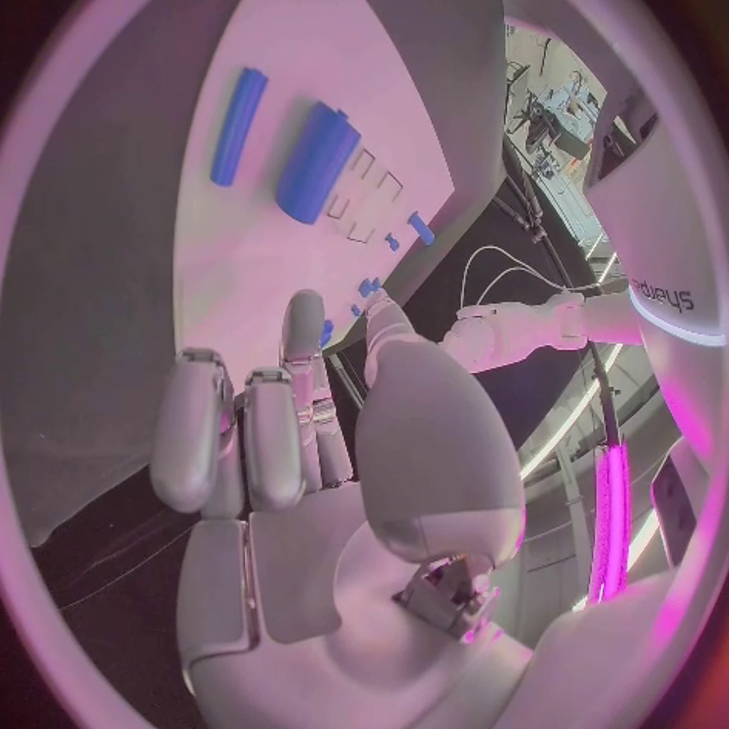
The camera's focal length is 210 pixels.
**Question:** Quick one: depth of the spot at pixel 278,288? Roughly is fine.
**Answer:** approximately 20 centimetres

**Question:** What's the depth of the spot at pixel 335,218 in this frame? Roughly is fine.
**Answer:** approximately 17 centimetres

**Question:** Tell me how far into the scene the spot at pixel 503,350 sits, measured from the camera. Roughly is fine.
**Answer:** approximately 36 centimetres

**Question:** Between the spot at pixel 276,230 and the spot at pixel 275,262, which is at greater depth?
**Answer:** the spot at pixel 275,262

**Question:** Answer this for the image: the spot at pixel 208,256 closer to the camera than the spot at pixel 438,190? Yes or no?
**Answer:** yes

